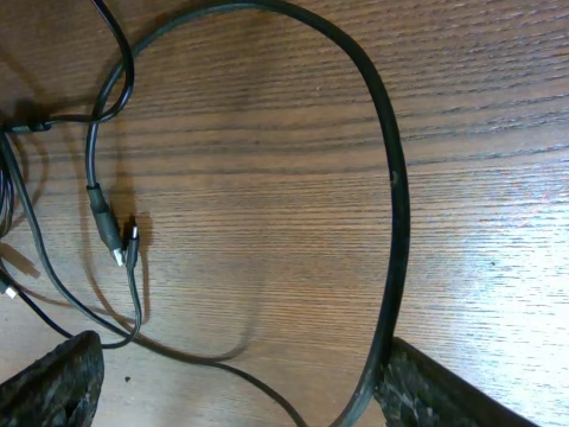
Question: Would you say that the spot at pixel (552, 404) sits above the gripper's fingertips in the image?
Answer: No

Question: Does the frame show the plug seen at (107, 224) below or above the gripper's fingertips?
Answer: Above

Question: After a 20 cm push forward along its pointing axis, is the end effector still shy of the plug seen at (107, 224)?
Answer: No

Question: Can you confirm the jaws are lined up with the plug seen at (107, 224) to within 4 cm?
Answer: No

